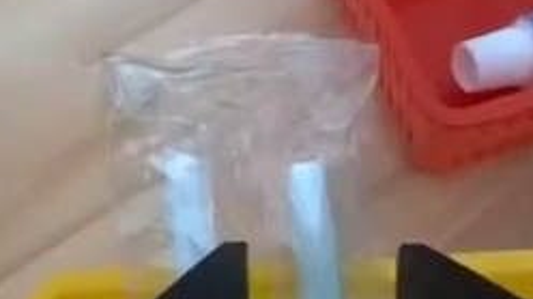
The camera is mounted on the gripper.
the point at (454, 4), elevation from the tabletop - 0.0 centimetres
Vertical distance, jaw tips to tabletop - 7.4 centimetres
